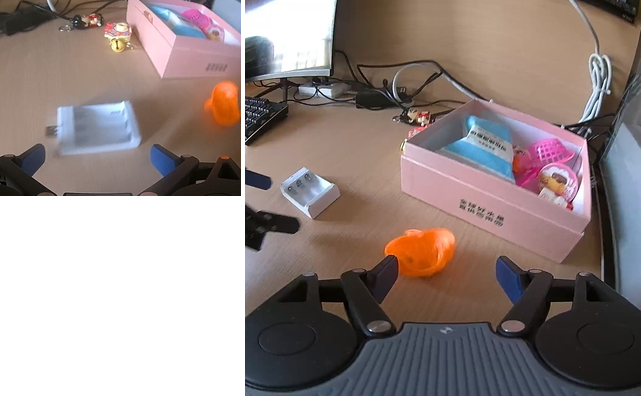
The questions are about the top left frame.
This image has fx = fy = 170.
distance camera to the pink box located at (185, 55) = 22.0 centimetres
distance camera to the spot at (149, 113) = 21.0 centimetres
distance camera to the spot at (77, 139) = 16.0 centimetres
distance camera to the figurine located at (88, 20) = 31.4 centimetres
distance camera to the white battery charger located at (97, 128) = 17.1 centimetres
distance camera to the gold bell located at (117, 41) = 27.6 centimetres
distance from the figurine located at (88, 20) to the pink box located at (185, 55) = 20.0 centimetres
